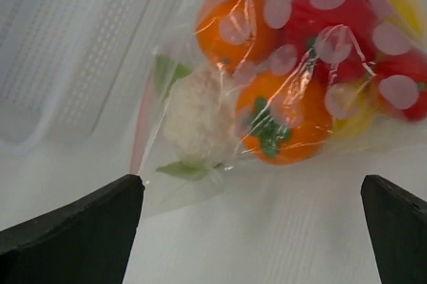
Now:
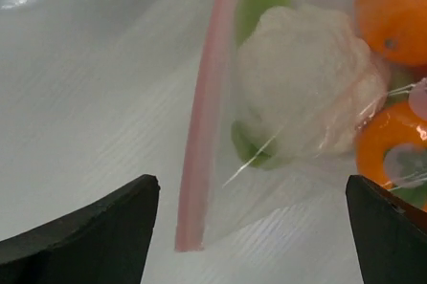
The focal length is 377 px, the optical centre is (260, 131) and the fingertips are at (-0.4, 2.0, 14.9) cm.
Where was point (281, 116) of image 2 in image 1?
[191, 139]
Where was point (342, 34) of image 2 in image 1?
[203, 73]
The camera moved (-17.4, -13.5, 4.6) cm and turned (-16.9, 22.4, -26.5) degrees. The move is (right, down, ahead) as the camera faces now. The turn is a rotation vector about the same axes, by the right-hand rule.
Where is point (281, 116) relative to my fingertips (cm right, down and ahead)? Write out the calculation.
Same point in image 1: (191, 139)
Lens distortion: small
Without the rotation = (191, 139) rotated by (16.9, -22.4, 26.5) degrees = (47, -60)
Disparity in x = 47 - 281 = -234 px
Pixels from centre = 47 - 260 = -213 px
Depth = (focal length * move right - pixels from centre * move ahead) / disparity = (377 * (-17.4) - (-213) * 4.6) / (-234) = (-6559.8 - (-979.8)) / (-234) = -5580 / (-234) = 23.8 cm
Right of the camera = (x - centre x) * depth / focal length = (281 - 260) * 23.8 / 377 = 1.3 cm
Down from the camera = (y - centre y) * depth / focal length = (116 - 131) * 23.8 / 377 = -0.9 cm
From the fingertips = (right, down, depth) - fingertips = (1.3, -0.9, 23.8) - (-0.4, 2.0, 14.9) = (1.7, -2.9, 8.9) cm
Would closing now pinch that exact spot? no
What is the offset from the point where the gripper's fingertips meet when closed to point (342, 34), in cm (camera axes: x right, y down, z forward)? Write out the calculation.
Same point in image 1: (203, 73)
Lens distortion: small
Without the rotation = (203, 73) rotated by (16.9, -22.4, 26.5) degrees = (95, -130)
Disparity in x = 95 - 342 = -247 px
Pixels from centre = 95 - 260 = -165 px
Depth = (focal length * move right - pixels from centre * move ahead) / disparity = (377 * (-17.4) - (-165) * 4.6) / (-247) = (-6559.8 - (-759)) / (-247) = -5800.8 / (-247) = 23.5 cm
Right of the camera = (x - centre x) * depth / focal length = (342 - 260) * 23.5 / 377 = 5.1 cm
Down from the camera = (y - centre y) * depth / focal length = (34 - 131) * 23.5 / 377 = -6.0 cm
From the fingertips = (right, down, depth) - fingertips = (5.1, -6.0, 23.5) - (-0.4, 2.0, 14.9) = (5.5, -8.0, 8.6) cm
Would closing now pinch that exact spot? no
